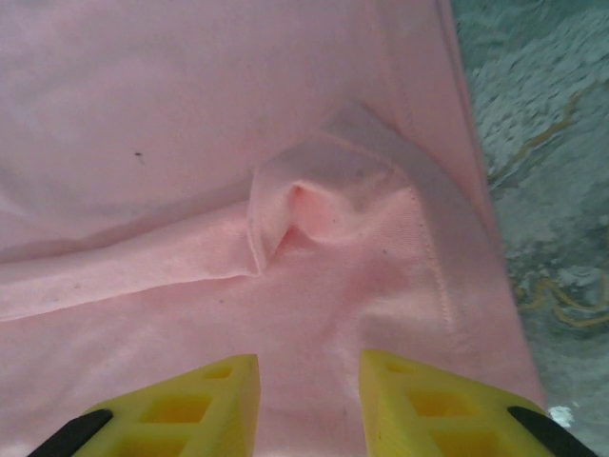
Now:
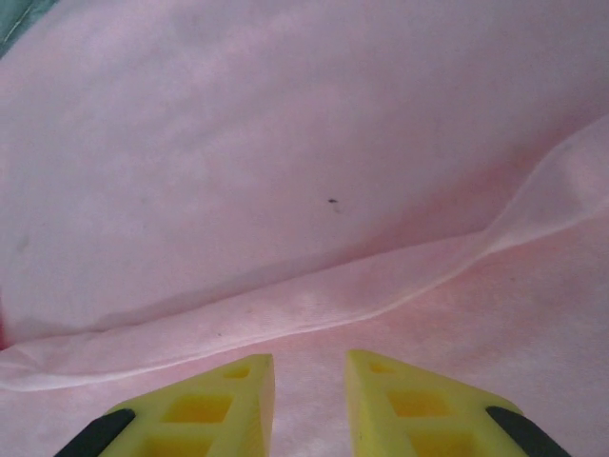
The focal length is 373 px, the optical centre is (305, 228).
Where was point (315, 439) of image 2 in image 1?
[89, 347]
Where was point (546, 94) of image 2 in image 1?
[203, 68]
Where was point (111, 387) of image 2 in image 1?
out of view
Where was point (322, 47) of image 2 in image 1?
[67, 35]
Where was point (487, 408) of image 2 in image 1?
on the gripper
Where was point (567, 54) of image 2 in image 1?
[212, 41]
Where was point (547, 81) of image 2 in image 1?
[203, 59]
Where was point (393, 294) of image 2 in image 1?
[128, 222]
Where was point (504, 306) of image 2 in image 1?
[193, 219]
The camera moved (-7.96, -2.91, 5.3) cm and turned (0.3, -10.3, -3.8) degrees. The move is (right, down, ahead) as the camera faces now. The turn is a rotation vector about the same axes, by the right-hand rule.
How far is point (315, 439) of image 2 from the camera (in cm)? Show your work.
In image 1: (89, 347)
Lens distortion: small
With the camera's turn undone = (89, 347) rotated by (-0.3, 10.3, 3.8) degrees = (164, 328)
Disparity in x = 164 − 315 = -151 px
Pixels from centre = 164 − 305 = -141 px
Depth = (focal length × move right − pixels from centre × move ahead) ÷ disparity = (373 × (-7.96) − (-141) × 5.3) ÷ (-151) = (-2969.08 − (-747.3)) ÷ (-151) = -2221.78 ÷ (-151) = 14.7 cm
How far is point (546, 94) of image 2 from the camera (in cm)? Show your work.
In image 1: (203, 68)
Lens distortion: small
With the camera's turn undone = (203, 68) rotated by (-0.3, 10.3, 3.8) degrees = (283, 71)
Disparity in x = 283 − 546 = -263 px
Pixels from centre = 283 − 305 = -22 px
Depth = (focal length × move right − pixels from centre × move ahead) ÷ disparity = (373 × (-7.96) − (-22) × 5.3) ÷ (-263) = (-2969.08 − (-116.6)) ÷ (-263) = -2852.48 ÷ (-263) = 10.8 cm
